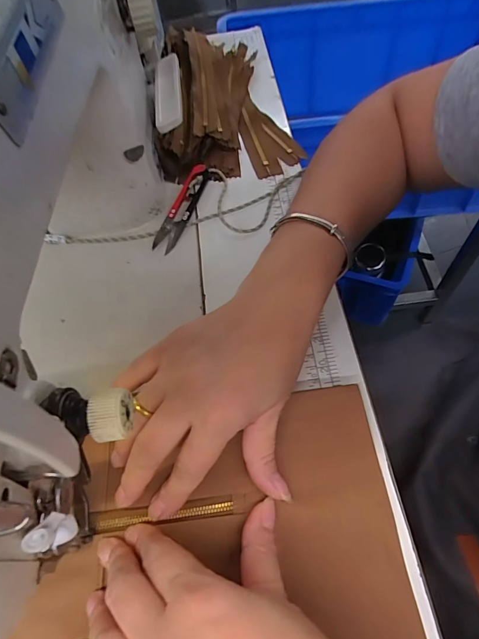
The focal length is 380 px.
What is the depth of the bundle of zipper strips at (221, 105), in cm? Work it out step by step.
Edges: (182, 29), (182, 182)
Real size ≈ 17.6 cm
Size in pixels = 182 - 29 = 153 px
Depth = focal length · real size / size in pixels = 380 · 17.6 / 153 = 43.7 cm
